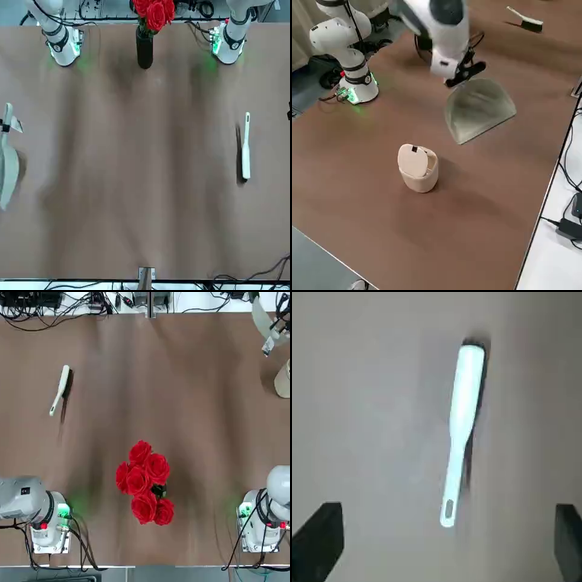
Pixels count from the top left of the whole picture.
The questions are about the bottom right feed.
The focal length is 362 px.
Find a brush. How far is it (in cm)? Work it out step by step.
Pixel: (461, 416)
Edges: (448, 527), (475, 337)
Apparent span = sqrt((475 - 448)^2 + (527 - 337)^2) = 192 px
Physical span: about 30.0 cm
Distance from the camera = focal length * physical span / apparent span = 362 * 30.0 / 192 = 56.6 cm
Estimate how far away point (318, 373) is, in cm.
60.1
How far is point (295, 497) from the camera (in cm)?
63.1
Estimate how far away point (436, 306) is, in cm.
58.2
